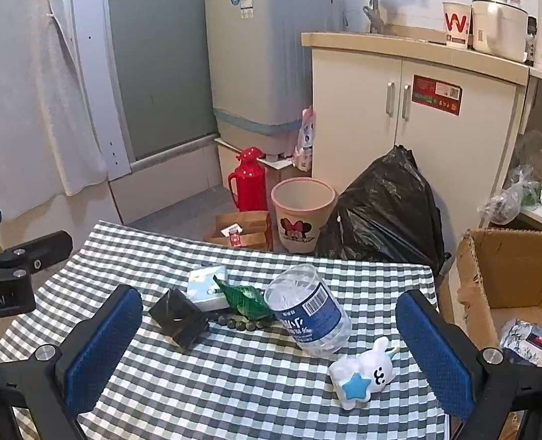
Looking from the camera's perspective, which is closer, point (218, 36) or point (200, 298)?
point (200, 298)

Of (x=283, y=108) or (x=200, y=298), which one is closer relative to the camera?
(x=200, y=298)

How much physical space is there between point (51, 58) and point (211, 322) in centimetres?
109.9

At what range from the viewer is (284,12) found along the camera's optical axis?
35.23 inches

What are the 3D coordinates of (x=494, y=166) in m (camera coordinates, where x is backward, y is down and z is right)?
(-0.628, -0.129, 0.577)

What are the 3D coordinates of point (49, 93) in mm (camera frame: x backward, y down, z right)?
(-842, -454, -824)

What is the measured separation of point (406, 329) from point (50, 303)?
1.555ft

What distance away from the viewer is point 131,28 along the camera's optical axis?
3.288 ft

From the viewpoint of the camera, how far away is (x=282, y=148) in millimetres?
1211

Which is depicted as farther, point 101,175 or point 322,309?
point 101,175

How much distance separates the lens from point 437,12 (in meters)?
0.835

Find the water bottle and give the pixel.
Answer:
[313, 308]

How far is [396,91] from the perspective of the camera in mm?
765

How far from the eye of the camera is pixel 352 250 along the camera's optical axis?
2.876ft

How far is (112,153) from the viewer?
1.205m

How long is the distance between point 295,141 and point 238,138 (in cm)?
27.9

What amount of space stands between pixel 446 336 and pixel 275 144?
116.4cm

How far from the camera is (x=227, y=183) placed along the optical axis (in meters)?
1.606
